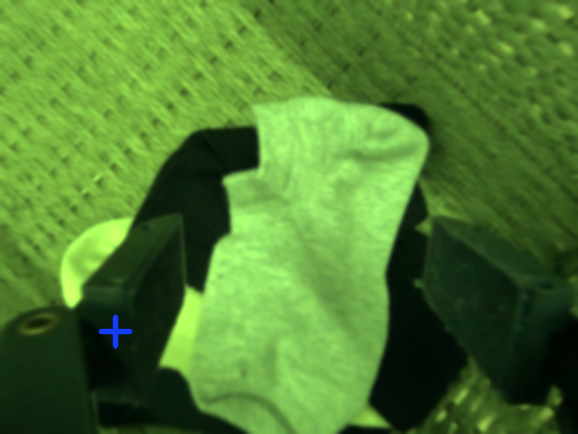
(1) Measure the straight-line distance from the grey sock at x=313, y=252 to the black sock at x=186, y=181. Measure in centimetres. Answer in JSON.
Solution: {"result_cm": 6.4}
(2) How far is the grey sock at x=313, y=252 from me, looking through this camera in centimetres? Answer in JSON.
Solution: {"result_cm": 15.7}
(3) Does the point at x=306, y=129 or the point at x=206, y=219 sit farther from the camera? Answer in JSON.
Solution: {"result": "point at x=206, y=219"}
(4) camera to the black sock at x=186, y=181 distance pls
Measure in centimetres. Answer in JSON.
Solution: {"result_cm": 17.2}
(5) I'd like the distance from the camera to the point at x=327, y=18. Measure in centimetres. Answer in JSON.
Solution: {"result_cm": 19.1}
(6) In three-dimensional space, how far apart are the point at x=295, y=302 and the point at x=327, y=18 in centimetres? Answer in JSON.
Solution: {"result_cm": 13.6}
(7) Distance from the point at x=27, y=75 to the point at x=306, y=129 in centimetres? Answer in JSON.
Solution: {"result_cm": 15.5}
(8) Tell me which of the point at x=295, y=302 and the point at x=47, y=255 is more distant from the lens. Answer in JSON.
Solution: {"result": "point at x=47, y=255"}
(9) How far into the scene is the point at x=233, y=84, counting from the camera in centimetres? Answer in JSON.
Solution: {"result_cm": 19.3}
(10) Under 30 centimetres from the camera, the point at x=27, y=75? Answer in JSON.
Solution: {"result": true}
